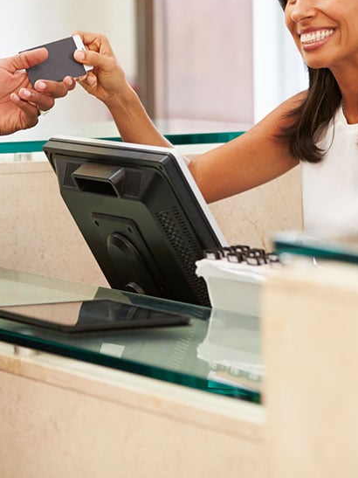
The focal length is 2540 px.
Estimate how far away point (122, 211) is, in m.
3.38
